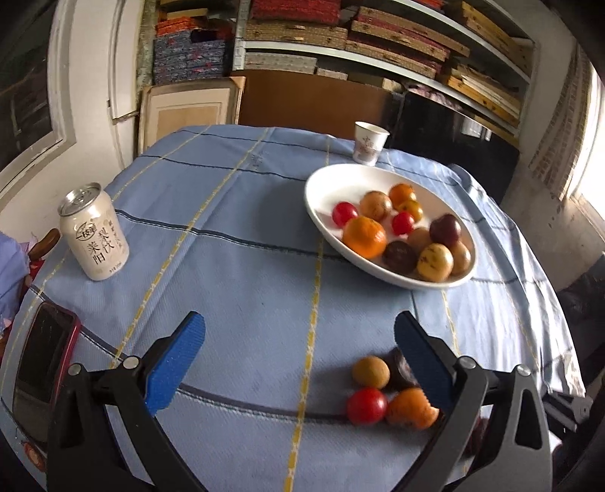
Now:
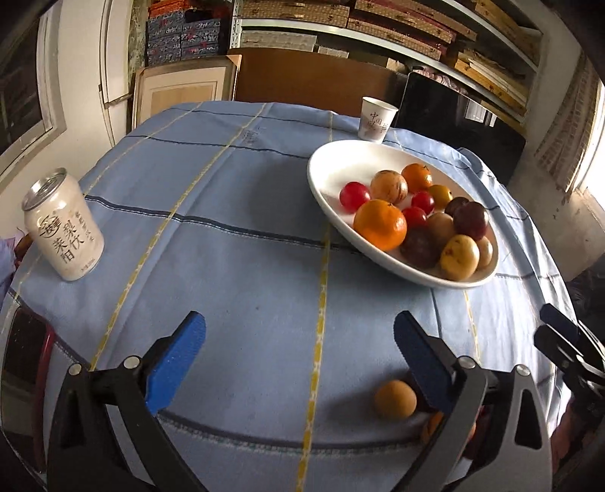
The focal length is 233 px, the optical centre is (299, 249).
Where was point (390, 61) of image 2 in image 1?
[386, 81]
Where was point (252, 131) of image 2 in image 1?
[256, 156]
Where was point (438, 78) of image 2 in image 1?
[432, 96]
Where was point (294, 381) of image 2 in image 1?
[291, 361]
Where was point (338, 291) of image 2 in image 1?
[328, 292]
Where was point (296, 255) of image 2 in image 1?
[294, 263]
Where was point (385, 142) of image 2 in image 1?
[377, 163]
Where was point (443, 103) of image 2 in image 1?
[439, 120]
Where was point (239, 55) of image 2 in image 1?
[243, 77]
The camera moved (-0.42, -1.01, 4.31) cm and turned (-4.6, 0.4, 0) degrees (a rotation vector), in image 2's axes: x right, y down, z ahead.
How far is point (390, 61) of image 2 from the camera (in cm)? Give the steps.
Match in image 1: (386, 81)
Lens distortion: too large to triangulate
Depth ≈ 87.4 cm
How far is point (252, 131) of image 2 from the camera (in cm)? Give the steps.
Match in image 1: (256, 156)
Lens distortion: too large to triangulate
Depth ≈ 36.1 cm
